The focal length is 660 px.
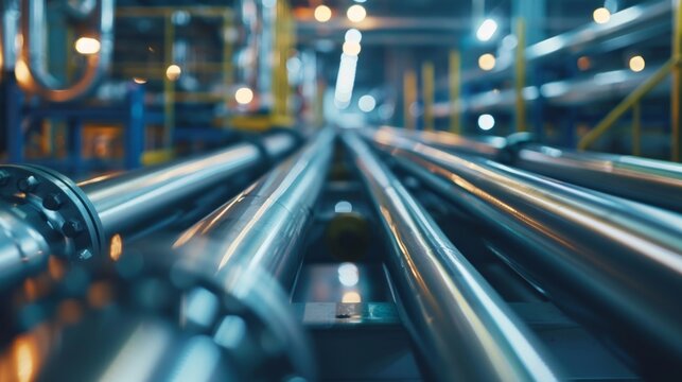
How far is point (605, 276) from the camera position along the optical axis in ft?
2.60

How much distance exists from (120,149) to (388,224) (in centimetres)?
689

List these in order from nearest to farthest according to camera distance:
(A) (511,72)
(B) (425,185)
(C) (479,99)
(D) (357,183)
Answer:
(B) (425,185) < (D) (357,183) < (A) (511,72) < (C) (479,99)

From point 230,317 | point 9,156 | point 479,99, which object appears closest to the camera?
point 230,317

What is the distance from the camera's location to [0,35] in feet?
11.2

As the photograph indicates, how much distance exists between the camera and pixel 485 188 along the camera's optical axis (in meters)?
1.40

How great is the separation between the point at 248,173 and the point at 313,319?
63.5 inches

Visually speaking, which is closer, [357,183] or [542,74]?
[357,183]

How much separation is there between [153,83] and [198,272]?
7791mm

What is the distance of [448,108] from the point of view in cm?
904

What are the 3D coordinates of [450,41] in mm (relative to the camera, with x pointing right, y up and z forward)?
(1940, 2646, 11797)

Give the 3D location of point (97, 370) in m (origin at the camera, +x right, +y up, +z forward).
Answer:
(-0.18, -0.13, 0.50)

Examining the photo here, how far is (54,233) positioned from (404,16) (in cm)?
1179

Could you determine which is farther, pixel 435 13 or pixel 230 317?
pixel 435 13

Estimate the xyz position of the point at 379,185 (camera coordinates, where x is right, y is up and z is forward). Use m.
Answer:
(0.11, 0.02, 1.84)

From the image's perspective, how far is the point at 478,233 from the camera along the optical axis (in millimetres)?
1576

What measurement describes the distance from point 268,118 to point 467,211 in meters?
4.38

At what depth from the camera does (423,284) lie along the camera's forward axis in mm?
879

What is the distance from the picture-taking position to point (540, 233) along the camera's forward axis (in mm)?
1004

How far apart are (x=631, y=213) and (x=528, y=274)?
31 centimetres

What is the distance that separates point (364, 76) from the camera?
2225 cm

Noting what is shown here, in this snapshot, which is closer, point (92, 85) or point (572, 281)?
point (572, 281)

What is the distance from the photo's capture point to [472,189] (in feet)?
4.89
